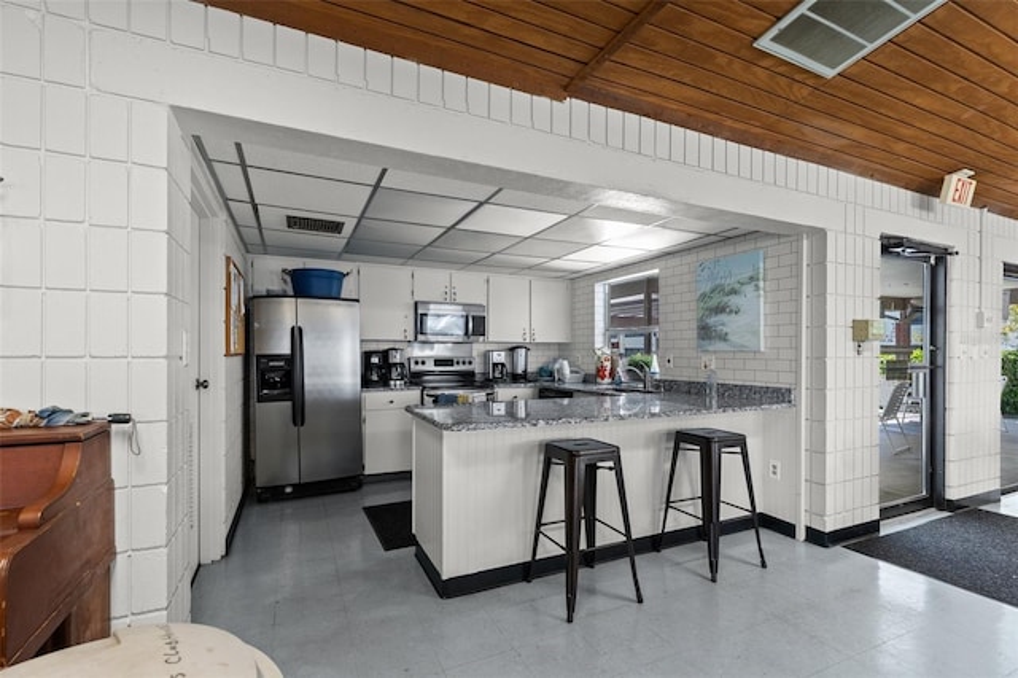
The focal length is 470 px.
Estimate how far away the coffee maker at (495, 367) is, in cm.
571.9
